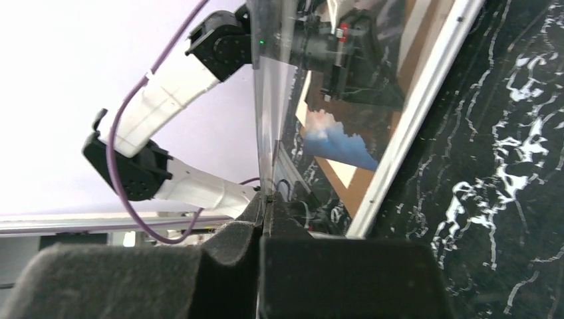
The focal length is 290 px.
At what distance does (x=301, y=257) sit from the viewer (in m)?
0.032

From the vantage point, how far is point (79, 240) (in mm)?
844

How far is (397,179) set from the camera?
408 millimetres

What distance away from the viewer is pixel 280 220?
0.327ft

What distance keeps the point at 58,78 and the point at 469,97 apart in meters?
0.810

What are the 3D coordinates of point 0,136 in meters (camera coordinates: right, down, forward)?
(-0.676, -0.062, 0.686)

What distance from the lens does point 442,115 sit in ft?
1.124

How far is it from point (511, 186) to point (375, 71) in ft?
0.619

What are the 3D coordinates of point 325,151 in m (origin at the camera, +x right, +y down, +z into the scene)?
(0.089, -0.022, 0.600)

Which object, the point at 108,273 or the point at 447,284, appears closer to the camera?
the point at 108,273

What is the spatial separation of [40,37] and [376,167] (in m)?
0.741

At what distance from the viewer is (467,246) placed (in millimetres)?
307

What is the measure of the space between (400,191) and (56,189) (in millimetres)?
873

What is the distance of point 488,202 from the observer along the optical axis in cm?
28.8

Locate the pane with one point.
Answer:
(265,100)

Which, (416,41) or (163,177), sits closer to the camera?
(416,41)

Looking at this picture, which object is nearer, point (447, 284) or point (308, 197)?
point (447, 284)

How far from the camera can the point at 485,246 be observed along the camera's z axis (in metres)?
0.289
